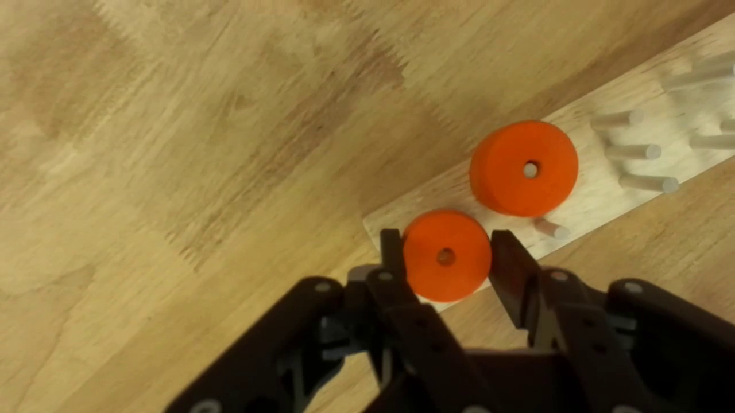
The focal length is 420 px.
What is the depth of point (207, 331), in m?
0.200
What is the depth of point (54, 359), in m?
0.201
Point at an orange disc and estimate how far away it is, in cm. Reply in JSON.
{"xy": [448, 256], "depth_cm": 16.3}
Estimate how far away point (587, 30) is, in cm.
18.4
